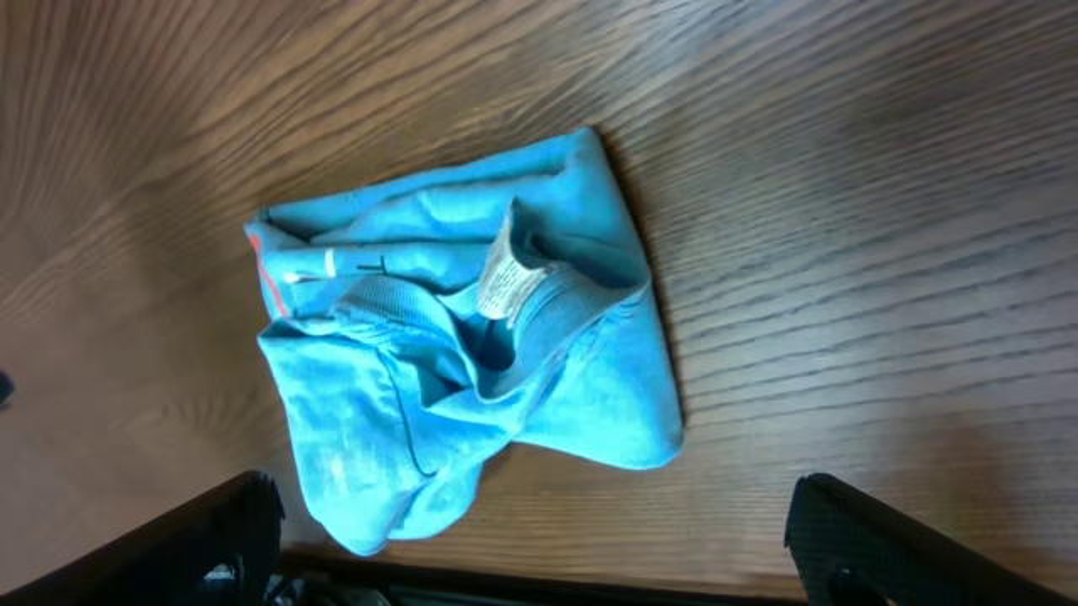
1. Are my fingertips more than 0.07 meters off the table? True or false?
True
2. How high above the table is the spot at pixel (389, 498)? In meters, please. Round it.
0.08 meters
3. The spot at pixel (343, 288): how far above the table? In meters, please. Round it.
0.05 meters
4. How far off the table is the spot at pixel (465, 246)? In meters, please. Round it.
0.03 meters
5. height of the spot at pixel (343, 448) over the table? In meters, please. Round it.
0.08 meters
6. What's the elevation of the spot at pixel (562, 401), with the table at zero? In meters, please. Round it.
0.03 meters
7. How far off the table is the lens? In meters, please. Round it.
0.20 meters
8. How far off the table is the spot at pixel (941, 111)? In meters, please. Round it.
0.00 meters
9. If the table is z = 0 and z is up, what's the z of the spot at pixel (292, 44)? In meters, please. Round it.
0.00 meters
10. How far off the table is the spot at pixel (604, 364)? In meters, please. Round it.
0.03 meters
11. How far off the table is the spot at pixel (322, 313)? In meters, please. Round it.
0.06 meters
